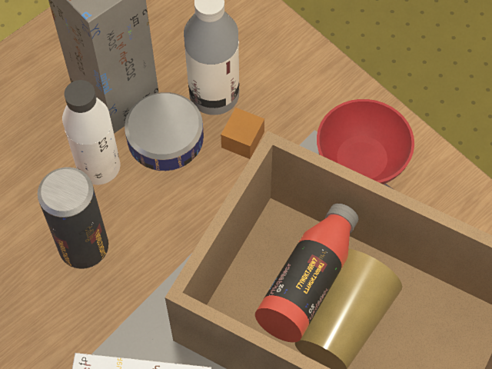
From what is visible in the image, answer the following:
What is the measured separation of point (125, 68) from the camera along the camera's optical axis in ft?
3.664

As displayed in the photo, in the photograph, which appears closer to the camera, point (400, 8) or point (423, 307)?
point (423, 307)

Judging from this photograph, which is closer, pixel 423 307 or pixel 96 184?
pixel 423 307

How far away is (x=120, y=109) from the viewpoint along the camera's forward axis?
1.169m

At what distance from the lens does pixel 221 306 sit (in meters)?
1.099

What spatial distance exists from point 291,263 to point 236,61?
256 mm

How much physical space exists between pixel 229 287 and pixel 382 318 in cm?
16.0

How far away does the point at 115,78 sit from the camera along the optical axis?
3.665ft

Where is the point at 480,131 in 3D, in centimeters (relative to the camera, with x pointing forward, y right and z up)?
(223.4, 48.9, 11.0)

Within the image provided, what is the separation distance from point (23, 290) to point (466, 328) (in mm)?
457

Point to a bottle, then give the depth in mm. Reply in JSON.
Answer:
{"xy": [212, 58], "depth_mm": 1108}

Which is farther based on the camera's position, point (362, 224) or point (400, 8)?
point (400, 8)

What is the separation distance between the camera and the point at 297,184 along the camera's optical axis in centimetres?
109.5

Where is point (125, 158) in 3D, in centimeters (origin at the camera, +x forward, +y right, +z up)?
(118.4, -13.3, 2.8)

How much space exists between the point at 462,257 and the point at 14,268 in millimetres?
460

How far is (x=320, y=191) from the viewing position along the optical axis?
3.554ft

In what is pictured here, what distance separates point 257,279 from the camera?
3.650 ft

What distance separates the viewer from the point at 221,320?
0.968 meters
